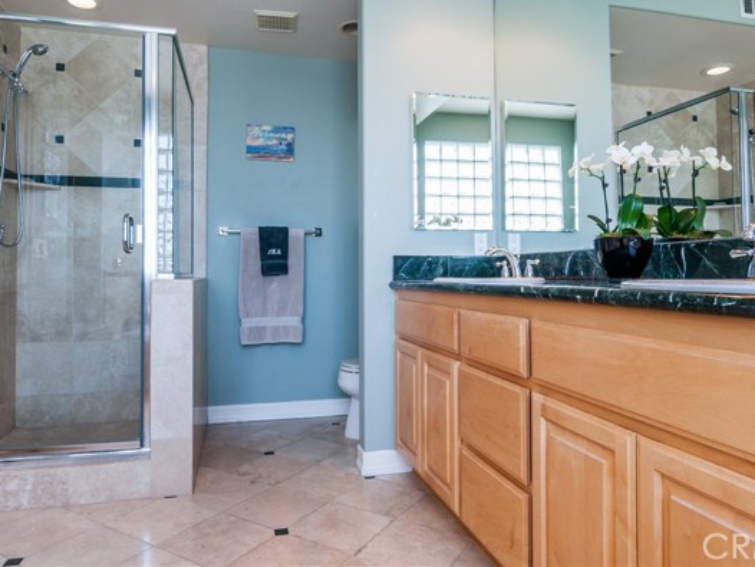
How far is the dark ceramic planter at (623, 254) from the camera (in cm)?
146.7
